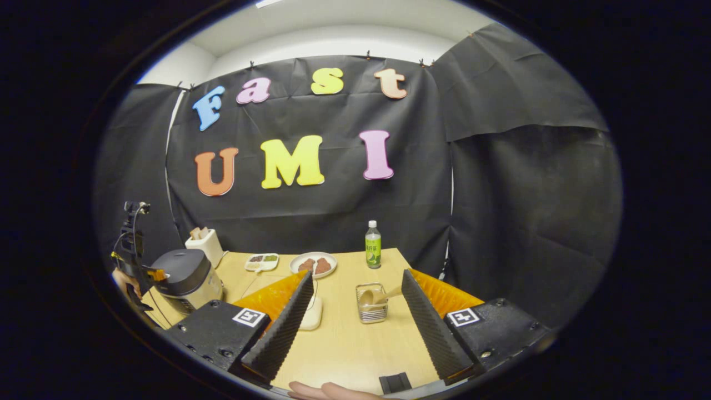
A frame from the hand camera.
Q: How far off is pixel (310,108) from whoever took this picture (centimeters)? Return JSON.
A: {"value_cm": 86.1}
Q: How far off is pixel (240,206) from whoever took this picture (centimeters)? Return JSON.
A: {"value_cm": 85.8}
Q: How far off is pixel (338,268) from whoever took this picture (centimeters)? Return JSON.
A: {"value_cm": 70.9}
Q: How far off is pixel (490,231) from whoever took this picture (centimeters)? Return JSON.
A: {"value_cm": 69.0}
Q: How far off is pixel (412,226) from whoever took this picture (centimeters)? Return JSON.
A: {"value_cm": 100.3}
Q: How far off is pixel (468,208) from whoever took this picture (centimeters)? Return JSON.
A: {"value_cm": 84.2}
